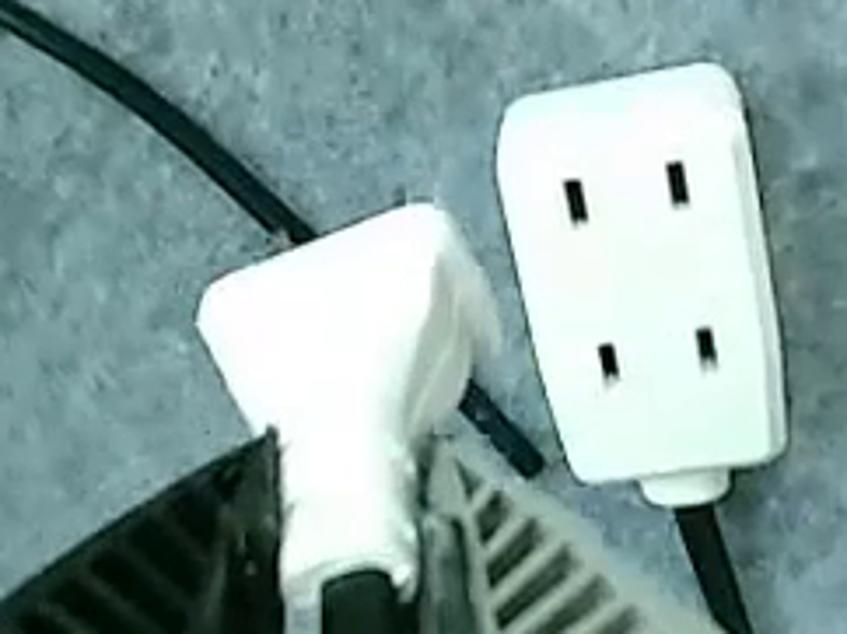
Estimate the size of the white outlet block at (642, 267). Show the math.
Physical span ≈ 5.8 cm
Edge pixels: (609, 79), (684, 506)
Span in pixels = √((684 - 609)² + (506 - 79)²) = 434 px
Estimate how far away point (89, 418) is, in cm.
22.5
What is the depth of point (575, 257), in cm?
19.1
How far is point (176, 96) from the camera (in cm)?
20.9
